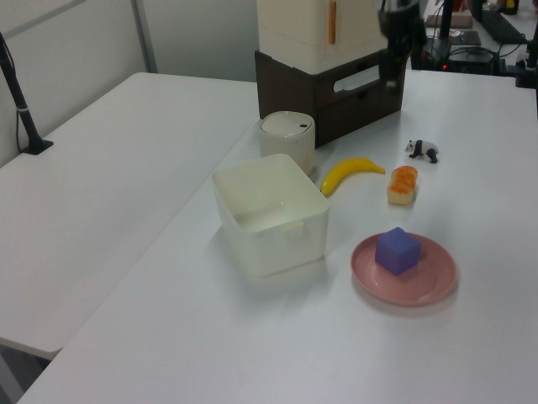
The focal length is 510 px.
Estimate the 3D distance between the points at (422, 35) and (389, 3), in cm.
15.3
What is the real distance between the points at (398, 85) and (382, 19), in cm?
12.9
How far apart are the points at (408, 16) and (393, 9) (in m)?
0.030
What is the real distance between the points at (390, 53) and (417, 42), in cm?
9.4
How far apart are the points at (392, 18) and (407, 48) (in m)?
0.070
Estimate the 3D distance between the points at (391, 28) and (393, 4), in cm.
4.8
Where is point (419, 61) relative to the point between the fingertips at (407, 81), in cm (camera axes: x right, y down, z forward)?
2.6, -4.1, 0.1
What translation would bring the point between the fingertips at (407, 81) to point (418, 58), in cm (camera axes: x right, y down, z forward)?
2.2, -4.6, -0.1
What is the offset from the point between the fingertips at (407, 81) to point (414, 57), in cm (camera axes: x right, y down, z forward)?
1.5, -4.9, 0.4
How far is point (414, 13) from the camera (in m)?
0.918
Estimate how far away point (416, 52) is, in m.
1.033
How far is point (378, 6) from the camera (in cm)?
91.6
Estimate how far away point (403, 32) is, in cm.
93.3
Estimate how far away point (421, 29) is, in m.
1.008
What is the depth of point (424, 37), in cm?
102.1
